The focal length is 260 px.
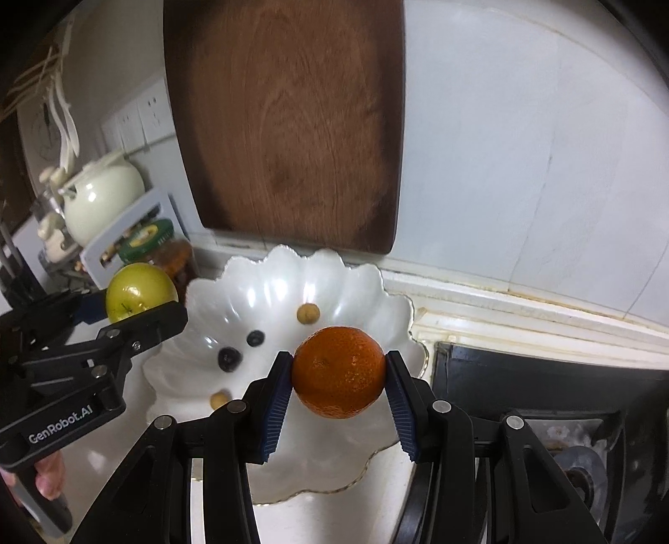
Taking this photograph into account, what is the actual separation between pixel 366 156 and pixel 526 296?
263 millimetres

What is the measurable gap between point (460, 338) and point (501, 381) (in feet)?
0.248

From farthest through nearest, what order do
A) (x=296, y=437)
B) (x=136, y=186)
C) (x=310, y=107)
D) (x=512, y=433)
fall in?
(x=136, y=186), (x=296, y=437), (x=310, y=107), (x=512, y=433)

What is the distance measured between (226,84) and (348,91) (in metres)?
0.127

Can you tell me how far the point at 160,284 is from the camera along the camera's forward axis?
11.7cm

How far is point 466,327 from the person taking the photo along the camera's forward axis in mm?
301

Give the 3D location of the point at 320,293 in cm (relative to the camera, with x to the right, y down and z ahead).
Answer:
(-2.2, 0.7, 32.5)

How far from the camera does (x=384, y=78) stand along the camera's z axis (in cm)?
14.7

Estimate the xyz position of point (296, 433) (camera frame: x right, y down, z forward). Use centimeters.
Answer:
(-4.1, 14.2, 22.1)

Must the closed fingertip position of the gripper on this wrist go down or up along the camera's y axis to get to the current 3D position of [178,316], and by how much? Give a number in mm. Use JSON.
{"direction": "up", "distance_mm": 21}

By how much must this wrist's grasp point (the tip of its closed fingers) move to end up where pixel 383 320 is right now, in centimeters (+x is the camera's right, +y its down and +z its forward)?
(4.8, -0.1, 14.4)

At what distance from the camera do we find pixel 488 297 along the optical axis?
0.281m

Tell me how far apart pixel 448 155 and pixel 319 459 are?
0.294 m

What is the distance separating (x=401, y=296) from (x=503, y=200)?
0.147 meters

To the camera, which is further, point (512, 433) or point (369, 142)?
point (369, 142)

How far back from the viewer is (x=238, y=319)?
1.024ft

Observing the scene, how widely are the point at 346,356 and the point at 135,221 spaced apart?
362 millimetres

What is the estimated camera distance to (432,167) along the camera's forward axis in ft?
0.708

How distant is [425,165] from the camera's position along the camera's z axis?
0.217 metres

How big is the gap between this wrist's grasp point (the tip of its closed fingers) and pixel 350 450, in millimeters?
113

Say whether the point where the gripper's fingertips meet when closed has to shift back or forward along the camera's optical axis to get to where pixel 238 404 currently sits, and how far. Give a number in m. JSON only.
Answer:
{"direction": "back", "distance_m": 0.052}

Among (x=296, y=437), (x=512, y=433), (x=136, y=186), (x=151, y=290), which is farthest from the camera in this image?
(x=136, y=186)

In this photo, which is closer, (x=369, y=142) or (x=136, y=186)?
(x=369, y=142)

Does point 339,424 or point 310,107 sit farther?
point 339,424

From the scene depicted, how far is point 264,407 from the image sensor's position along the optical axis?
7.8 cm

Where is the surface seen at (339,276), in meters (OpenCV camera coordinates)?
(0.002, -0.013, 0.314)

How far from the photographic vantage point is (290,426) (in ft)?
0.745
